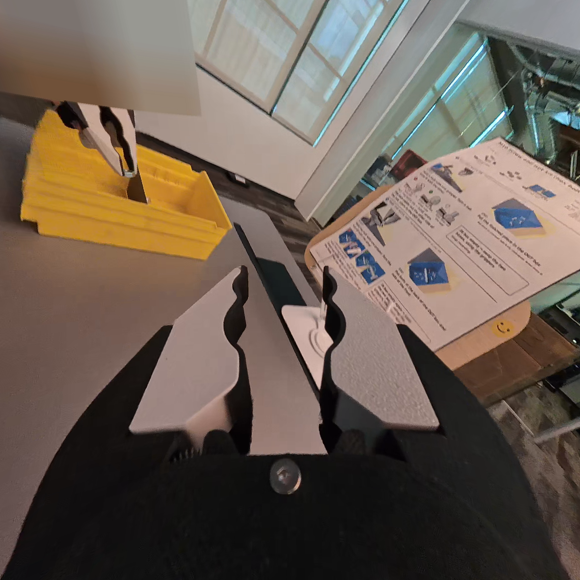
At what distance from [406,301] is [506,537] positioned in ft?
1.37

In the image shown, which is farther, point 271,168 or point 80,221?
point 271,168

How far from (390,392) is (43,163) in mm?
663

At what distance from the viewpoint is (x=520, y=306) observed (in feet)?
1.18

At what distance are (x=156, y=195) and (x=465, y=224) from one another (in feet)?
2.04

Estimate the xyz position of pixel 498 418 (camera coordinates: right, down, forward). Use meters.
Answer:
(2.149, 1.323, 2.734)

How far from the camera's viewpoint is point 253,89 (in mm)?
2656

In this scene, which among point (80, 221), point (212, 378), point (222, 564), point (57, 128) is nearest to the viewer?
point (222, 564)

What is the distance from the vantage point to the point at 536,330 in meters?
2.04

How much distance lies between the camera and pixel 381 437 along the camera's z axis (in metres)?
0.06

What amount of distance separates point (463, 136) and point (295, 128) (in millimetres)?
3155

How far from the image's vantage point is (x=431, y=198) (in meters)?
0.47

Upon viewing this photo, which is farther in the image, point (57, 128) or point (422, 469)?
point (57, 128)

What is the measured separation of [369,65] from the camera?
290.7 centimetres

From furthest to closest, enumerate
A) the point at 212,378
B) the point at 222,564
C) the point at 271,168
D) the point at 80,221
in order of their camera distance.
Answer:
1. the point at 271,168
2. the point at 80,221
3. the point at 212,378
4. the point at 222,564

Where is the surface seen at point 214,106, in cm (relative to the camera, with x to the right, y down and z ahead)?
(-72.5, -177.1, 258.6)

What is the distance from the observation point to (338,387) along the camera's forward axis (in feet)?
0.23

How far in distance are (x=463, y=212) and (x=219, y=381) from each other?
495mm

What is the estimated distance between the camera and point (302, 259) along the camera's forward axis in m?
2.70

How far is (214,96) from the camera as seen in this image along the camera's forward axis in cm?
252.7

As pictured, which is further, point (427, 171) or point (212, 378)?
point (427, 171)

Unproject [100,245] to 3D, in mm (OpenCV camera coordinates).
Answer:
(-315, -73, 443)

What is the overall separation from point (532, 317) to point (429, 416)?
2.73 metres
